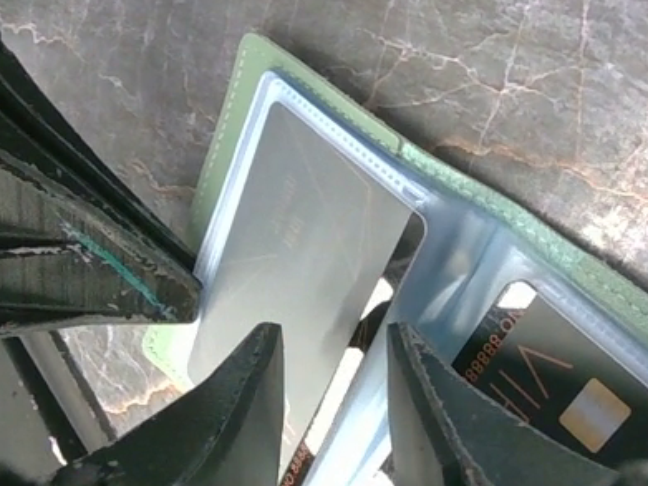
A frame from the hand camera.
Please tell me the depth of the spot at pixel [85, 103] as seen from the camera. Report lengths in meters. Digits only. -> 0.252
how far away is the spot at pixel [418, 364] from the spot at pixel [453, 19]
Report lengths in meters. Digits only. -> 0.075
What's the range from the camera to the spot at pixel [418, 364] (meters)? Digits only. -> 0.115
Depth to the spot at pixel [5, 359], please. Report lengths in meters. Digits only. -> 0.299
